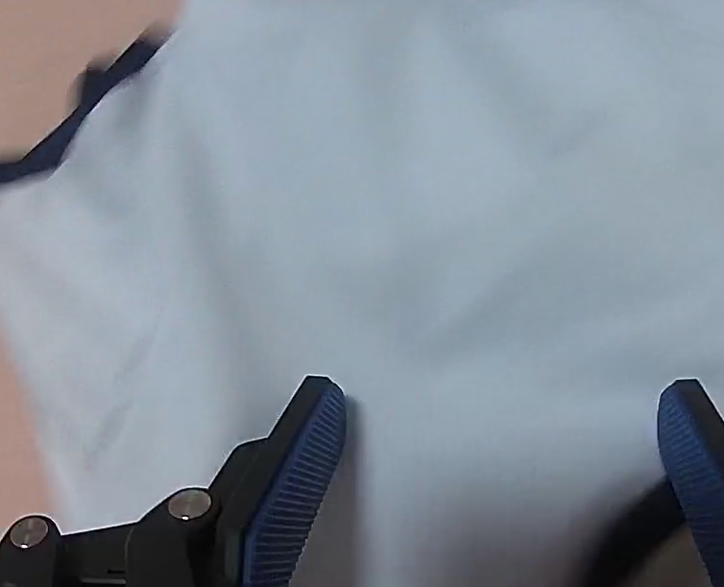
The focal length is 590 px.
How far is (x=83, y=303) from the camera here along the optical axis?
188 mm

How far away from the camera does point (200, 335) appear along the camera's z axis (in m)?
0.169

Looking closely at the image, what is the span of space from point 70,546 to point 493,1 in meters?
0.202

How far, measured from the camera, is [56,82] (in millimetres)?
246

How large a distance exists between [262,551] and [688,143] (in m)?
0.157

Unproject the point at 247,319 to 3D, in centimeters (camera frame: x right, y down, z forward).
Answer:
(-3.3, 0.8, 16.7)

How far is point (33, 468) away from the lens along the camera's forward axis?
0.560ft

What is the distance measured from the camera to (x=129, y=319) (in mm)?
180

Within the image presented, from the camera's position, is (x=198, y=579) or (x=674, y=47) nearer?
(x=198, y=579)

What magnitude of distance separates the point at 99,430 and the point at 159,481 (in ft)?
0.095

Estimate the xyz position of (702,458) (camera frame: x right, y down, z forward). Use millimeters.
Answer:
(56, 30, 87)

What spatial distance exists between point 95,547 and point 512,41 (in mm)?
180

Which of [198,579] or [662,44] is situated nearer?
[198,579]

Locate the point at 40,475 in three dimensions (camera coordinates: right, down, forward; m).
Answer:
(-0.108, 0.061, 0.169)

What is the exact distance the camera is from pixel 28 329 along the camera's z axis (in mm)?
191

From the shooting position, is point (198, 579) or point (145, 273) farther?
point (145, 273)

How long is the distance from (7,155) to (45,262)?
0.073 meters

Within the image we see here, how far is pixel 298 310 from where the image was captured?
16.4cm

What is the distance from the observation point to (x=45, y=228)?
0.206m

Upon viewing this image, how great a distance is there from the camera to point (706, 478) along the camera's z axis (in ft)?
0.278
